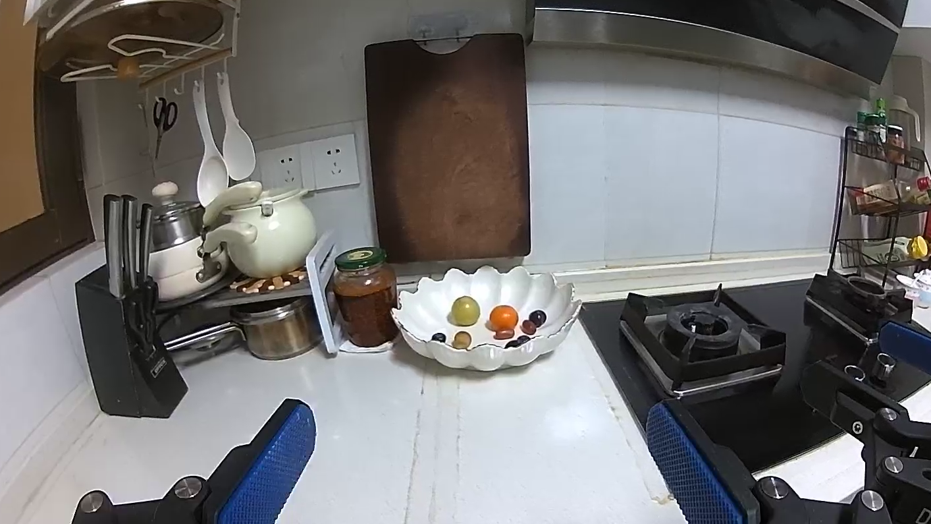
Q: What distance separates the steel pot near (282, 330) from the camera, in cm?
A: roughly 58.9 centimeters
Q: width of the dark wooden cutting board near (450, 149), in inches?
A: roughly 10.5 inches
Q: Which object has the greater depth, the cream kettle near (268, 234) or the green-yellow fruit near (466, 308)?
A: the green-yellow fruit
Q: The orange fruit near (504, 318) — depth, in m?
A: roughly 0.630 meters
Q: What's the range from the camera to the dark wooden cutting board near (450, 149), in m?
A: roughly 0.645 meters
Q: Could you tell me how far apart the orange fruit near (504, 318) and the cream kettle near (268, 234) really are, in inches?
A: roughly 15.3 inches
